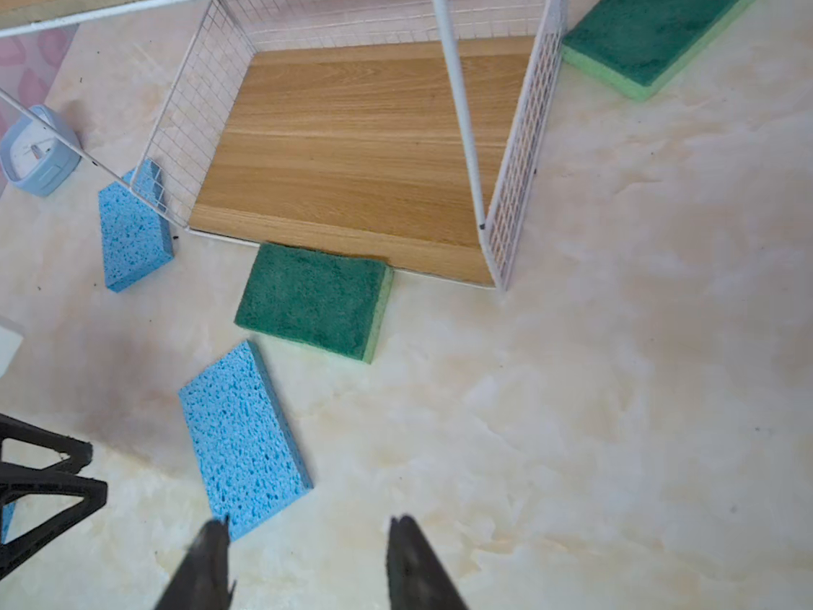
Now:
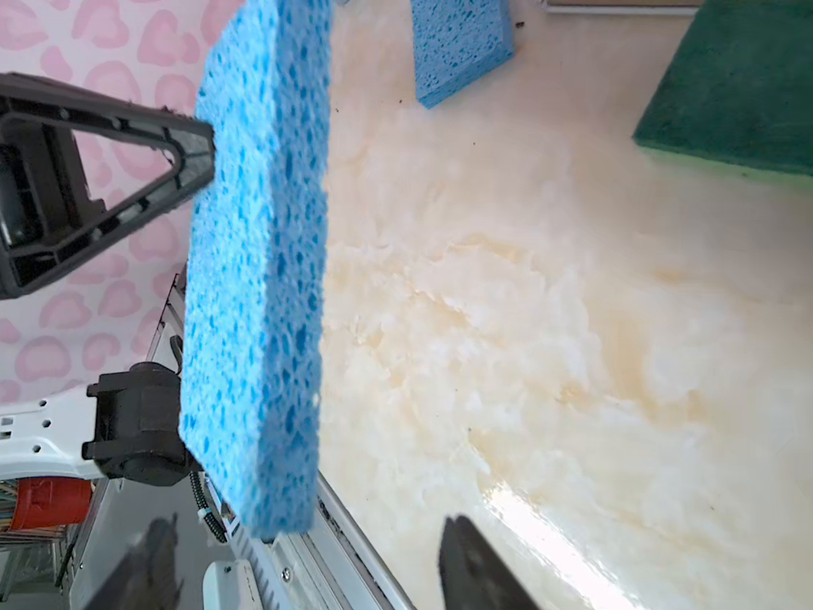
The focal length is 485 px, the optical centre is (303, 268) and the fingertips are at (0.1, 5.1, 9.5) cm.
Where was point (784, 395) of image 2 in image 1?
[314, 470]
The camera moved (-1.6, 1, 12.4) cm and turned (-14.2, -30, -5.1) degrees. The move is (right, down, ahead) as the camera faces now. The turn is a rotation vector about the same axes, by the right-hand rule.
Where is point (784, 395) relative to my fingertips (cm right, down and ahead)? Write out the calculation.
Same point in image 1: (314, 470)
Lens distortion: small
Corrected for the turn = (314, 470) rotated by (14.2, 30, 5.1) degrees = (571, 369)
Parallax in x = 571 − 784 = -213 px
Pixels from centre = 571 − 303 = 268 px
Depth = (focal length × move right − pixels from centre × move ahead) / parallax = (485 × (-1.6) − 268 × 12.4) / (-213) = (-776 − 3323.2) / (-213) = -4099.2 / (-213) = 19.2 cm
Right of the camera ≈ 19.1 cm
Down from the camera ≈ 4.7 cm
From the fingertips = (right, down, depth) − fingertips = (19.1, 4.7, 19.2) − (0.1, 5.1, 9.5) = (19.0, -0.4, 9.7) cm
If I closed now, would that point be between the fingertips? no
